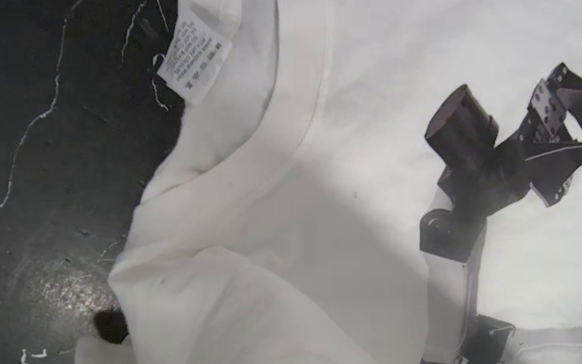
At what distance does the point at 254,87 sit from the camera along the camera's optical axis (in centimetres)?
20.4

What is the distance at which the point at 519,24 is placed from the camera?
230 mm

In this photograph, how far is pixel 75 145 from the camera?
0.194m

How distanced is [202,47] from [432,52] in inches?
4.64

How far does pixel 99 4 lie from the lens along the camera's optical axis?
192 millimetres

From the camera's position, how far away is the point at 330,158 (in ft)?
0.703

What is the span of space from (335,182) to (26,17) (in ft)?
0.492

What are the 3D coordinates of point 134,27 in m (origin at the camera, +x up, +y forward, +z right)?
(0.062, 0.195, -0.068)

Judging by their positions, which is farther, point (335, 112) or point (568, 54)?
point (568, 54)

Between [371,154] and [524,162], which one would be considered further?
[524,162]

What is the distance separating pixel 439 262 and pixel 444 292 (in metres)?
0.019

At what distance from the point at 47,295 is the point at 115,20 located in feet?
0.403

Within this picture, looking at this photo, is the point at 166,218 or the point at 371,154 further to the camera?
the point at 371,154

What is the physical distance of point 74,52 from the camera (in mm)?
191

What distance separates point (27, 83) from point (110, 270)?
3.30 inches

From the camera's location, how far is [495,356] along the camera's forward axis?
9.75 inches

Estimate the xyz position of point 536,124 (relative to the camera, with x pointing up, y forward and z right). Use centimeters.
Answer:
(3.1, 23.8, 14.7)

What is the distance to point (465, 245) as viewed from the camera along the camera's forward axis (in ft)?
0.777

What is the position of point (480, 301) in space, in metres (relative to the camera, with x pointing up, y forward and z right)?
(-0.072, 0.243, 0.122)

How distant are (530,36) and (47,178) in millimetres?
259

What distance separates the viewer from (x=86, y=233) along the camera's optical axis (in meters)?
0.198
